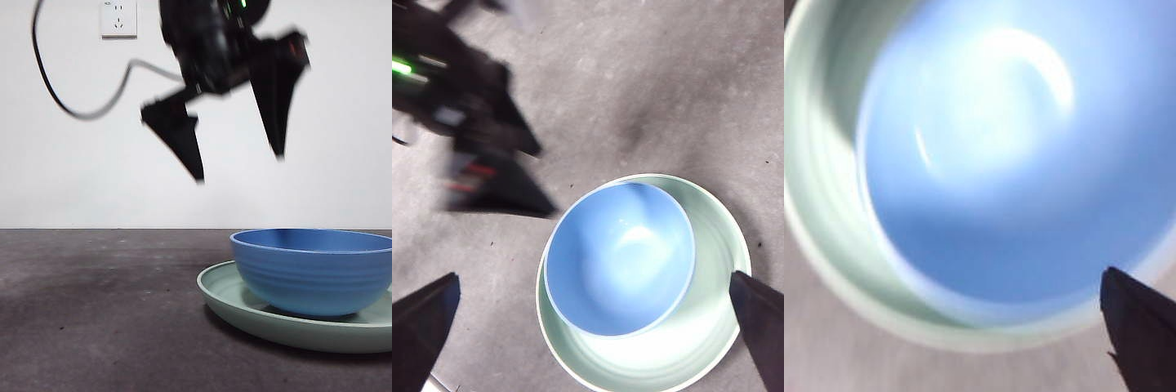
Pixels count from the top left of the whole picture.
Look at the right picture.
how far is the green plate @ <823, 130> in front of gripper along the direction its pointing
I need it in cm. 10.1 cm
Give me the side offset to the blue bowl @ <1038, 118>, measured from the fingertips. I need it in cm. right: 5.3 cm
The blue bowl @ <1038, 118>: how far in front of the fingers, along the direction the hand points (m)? 0.125 m
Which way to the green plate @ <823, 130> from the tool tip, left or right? left
